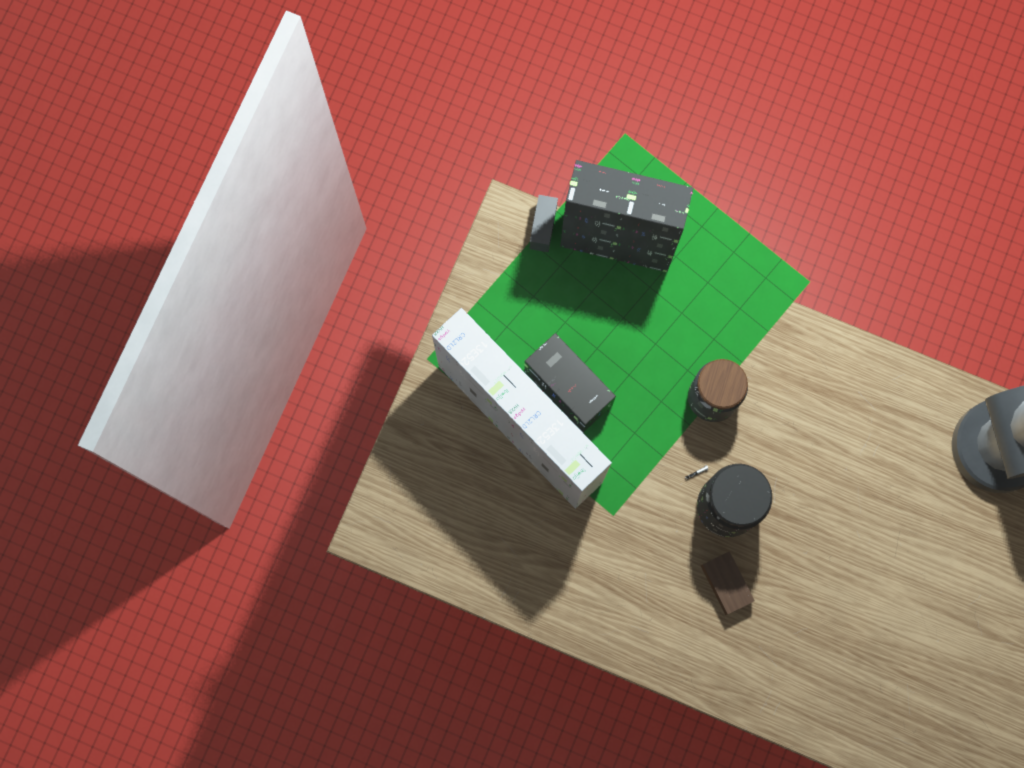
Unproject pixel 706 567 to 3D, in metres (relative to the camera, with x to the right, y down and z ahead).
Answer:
(0.271, 0.255, 2.224)

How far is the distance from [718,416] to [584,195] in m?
0.371

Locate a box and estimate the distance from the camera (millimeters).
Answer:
(519, 408), 2080 millimeters

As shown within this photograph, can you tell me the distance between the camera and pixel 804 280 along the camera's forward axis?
2328 millimetres

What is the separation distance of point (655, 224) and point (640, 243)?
10.3 centimetres

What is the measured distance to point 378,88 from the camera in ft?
10.082

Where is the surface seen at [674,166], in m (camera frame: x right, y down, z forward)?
(0.309, -0.414, 3.045)

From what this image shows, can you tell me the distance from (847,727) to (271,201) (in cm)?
109.6

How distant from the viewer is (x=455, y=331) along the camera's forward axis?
2.099 m

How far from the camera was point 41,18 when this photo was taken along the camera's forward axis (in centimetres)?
309.9

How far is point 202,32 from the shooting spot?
309.4cm

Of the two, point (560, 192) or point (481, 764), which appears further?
point (560, 192)

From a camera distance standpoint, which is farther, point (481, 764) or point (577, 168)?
point (481, 764)

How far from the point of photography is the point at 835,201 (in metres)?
3.032

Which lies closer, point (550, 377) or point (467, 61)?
point (550, 377)

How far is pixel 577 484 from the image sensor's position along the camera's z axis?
2.061 m

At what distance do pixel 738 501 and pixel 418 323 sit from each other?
1016 millimetres

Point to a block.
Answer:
(727, 583)

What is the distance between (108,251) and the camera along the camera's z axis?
9.882ft
